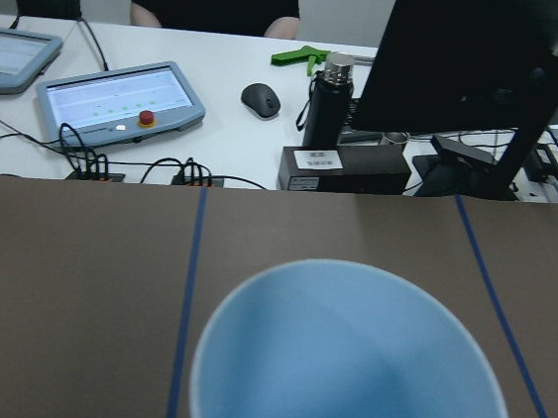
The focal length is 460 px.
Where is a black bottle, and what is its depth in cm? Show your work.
Position in the image: (331, 97)
Edge pixels: (320, 148), (339, 53)
Apparent size = √((339 − 320)² + (148 − 53)²) = 97 px
Real size ≈ 16.6 cm
Distance from the camera = focal length × real size / apparent size = 460 × 16.6 / 97 = 78.7 cm
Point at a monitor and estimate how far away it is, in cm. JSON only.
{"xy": [490, 41], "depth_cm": 65.7}
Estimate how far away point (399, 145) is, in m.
0.875
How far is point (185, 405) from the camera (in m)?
0.462
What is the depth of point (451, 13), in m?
0.616
